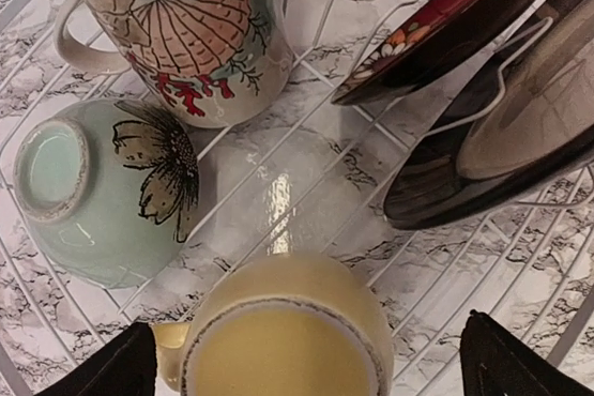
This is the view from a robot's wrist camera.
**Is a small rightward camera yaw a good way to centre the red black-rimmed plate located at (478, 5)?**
yes

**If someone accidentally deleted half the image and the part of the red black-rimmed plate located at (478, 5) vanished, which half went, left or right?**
right

